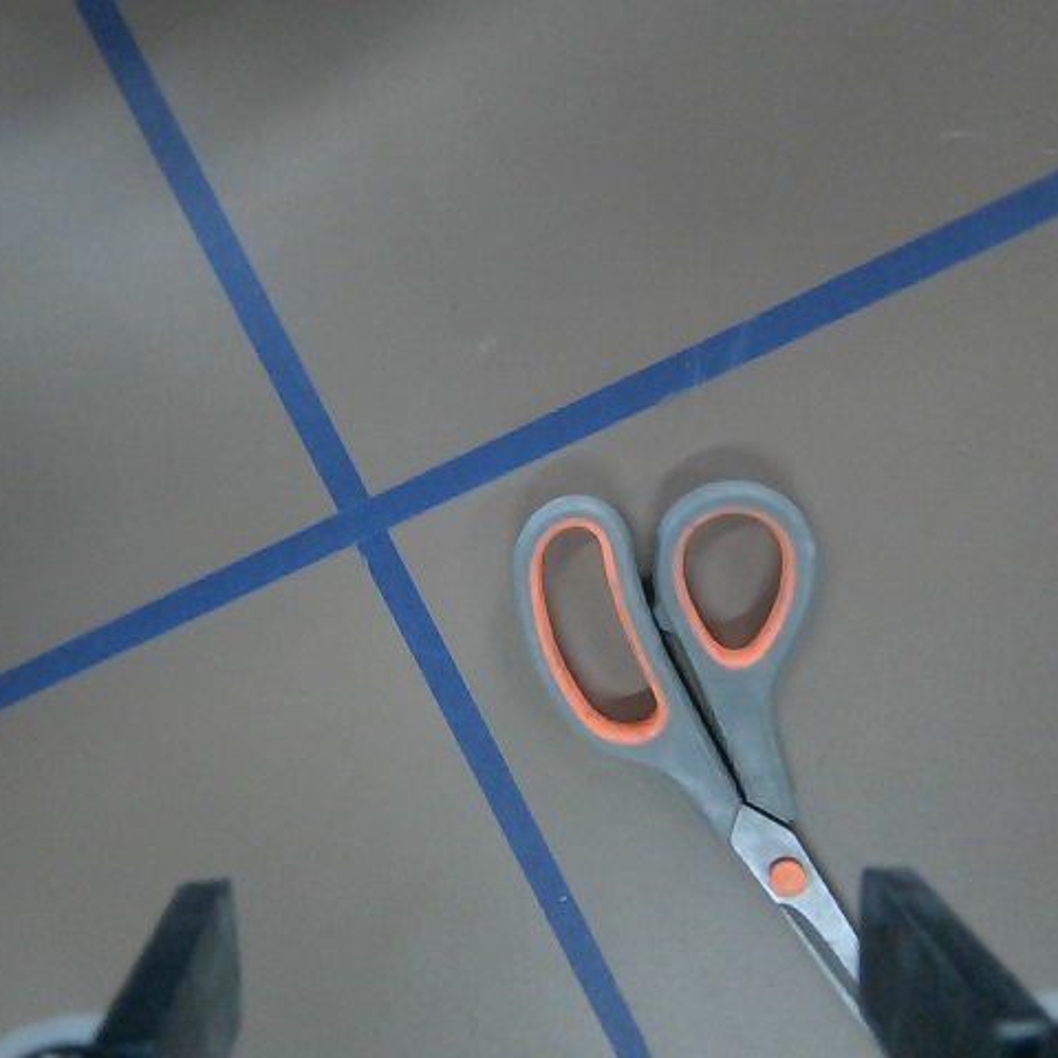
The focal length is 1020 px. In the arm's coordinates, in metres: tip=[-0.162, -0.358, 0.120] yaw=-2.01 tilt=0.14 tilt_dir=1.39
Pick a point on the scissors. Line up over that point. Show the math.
Scissors: at (708, 732)
Spot straight below the gripper: (573, 678)
Gap right in the image: about 0.036 m
Gap up in the image: about -0.016 m
Image right, in the arm's axes = (cos(yaw), sin(yaw)) = (cos(-2.01), sin(-2.01)) = (-0.425, -0.905)
Image up, in the arm's axes = (-sin(yaw), cos(yaw)) = (0.905, -0.425)
Move = gap right * image right + gap up * image up = 0.036 * (-0.425, -0.905) + (-0.016) * (0.905, -0.425) = (-0.030, -0.026) m
Goal = tip + move = (-0.162, -0.358) + (-0.030, -0.026) = (-0.192, -0.384) m
Distance to move = sqrt((-0.030)^2 + (-0.026)^2) = 0.040 m
Lined up before moving (within 0.02 m)? 0.040 >= 0.02, so no
